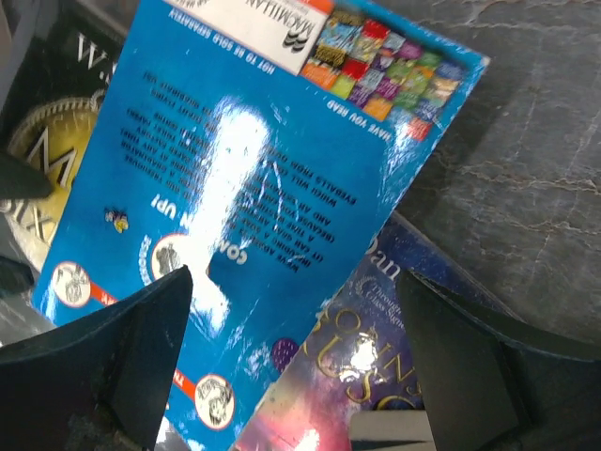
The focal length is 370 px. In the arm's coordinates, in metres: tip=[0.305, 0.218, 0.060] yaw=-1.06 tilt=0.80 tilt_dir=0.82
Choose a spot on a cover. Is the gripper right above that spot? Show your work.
Cover: pixel (228, 168)
Going straight down, the gripper lands at: (294, 277)
Error right in the picture ~ -0.027 m
Error up in the picture ~ 0.045 m
Picture right, in the arm's axes = (cos(yaw), sin(yaw)) = (cos(-1.06), sin(-1.06)) = (0.489, -0.872)
Picture up, in the arm's axes = (-sin(yaw), cos(yaw)) = (0.872, 0.489)
Move = error right * picture right + error up * picture up = -0.027 * (0.489, -0.872) + 0.045 * (0.872, 0.489) = (0.026, 0.046) m
Target = tip + move = (0.305, 0.218) + (0.026, 0.046) = (0.331, 0.264) m
Distance to move = sqrt(0.026**2 + 0.046**2) = 0.053 m
Lined up (within 0.02 m)? 0.053 >= 0.02, so no
